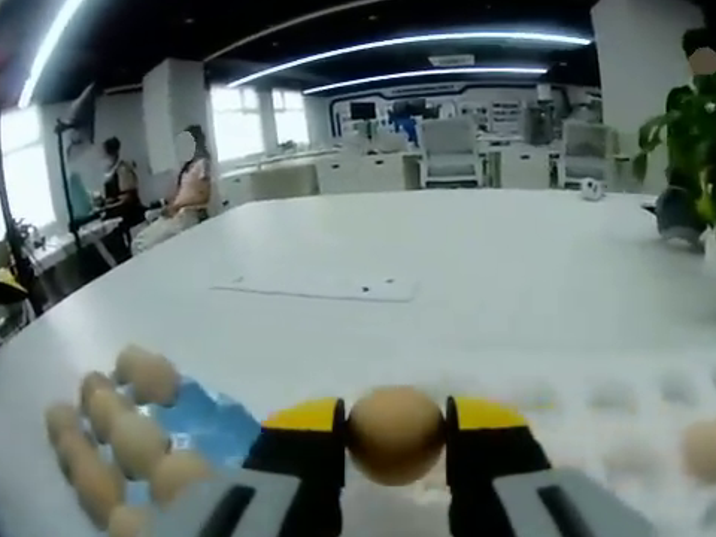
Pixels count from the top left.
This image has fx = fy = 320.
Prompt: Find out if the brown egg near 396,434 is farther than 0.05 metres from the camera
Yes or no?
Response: Yes.

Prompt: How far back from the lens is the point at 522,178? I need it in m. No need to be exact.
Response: 2.00

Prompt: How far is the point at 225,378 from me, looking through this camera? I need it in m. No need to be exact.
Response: 0.24

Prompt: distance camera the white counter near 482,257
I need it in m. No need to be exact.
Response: 0.39

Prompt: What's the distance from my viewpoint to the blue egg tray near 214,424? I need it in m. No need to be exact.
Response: 0.17

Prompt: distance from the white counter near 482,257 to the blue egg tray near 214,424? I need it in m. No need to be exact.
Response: 0.36

